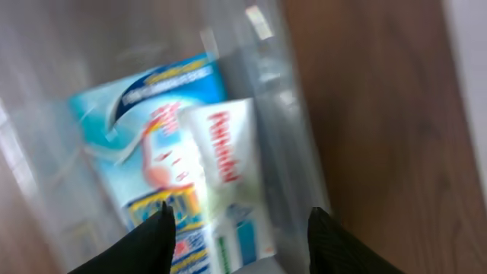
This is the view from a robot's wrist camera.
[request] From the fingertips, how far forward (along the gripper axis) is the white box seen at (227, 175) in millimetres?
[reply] ~78 millimetres
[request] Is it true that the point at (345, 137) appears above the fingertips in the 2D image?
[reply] yes
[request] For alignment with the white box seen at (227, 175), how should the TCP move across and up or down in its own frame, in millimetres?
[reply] 10 millimetres to the left / 28 millimetres down
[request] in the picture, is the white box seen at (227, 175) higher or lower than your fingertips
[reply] higher
